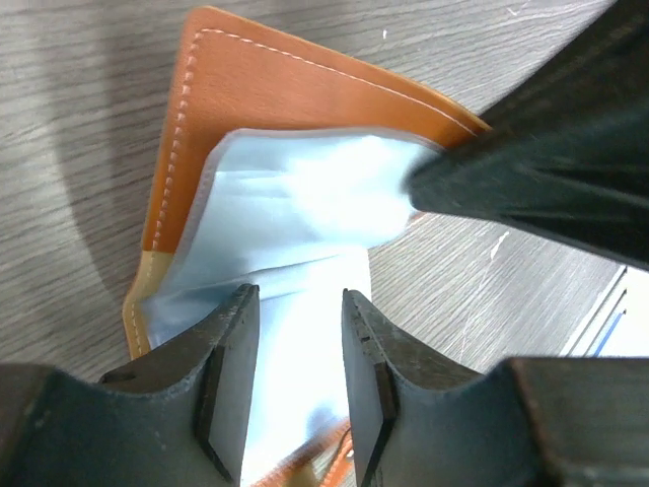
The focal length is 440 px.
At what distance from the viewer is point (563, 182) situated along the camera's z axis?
119 mm

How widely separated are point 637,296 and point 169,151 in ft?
2.108

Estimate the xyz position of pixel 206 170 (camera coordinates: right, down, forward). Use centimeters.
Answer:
(-2.9, -1.7, 10.5)

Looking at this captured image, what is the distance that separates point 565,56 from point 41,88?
131 millimetres

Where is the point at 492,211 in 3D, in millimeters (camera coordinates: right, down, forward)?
(52, -10, 139)

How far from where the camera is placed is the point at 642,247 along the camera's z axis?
0.124 meters

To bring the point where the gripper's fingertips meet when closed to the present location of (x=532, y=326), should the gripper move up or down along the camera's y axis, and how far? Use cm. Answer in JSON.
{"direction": "down", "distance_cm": 4.7}

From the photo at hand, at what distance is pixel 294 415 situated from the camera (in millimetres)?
171

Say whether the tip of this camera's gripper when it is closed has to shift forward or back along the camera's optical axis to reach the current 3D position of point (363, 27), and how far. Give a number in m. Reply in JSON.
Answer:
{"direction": "forward", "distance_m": 0.036}

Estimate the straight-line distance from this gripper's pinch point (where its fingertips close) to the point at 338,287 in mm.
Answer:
33

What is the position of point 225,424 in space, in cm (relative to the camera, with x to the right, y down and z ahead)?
(-2.1, 3.9, 9.4)

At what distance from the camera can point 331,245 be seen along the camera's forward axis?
157 millimetres

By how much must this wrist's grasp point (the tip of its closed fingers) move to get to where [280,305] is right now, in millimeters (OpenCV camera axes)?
(-7, 4, 12)

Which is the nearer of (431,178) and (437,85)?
(431,178)

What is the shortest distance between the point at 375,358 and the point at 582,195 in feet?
0.261

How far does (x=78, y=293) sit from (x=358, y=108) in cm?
9.0

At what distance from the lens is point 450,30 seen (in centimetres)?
23.1

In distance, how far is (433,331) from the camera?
0.818ft

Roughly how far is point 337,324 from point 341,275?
0.021 m

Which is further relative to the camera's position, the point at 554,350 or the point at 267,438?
the point at 554,350

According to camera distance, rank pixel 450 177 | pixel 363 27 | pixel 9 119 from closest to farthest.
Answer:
pixel 9 119, pixel 450 177, pixel 363 27

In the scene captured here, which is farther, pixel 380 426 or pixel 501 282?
pixel 501 282

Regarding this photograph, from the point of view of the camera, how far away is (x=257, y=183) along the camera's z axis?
11.4cm

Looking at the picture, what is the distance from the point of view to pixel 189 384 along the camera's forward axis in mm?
69

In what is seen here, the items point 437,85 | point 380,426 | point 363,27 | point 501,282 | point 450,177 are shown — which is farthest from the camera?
point 501,282

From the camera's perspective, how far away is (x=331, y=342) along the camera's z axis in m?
0.180

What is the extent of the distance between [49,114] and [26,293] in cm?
4.6
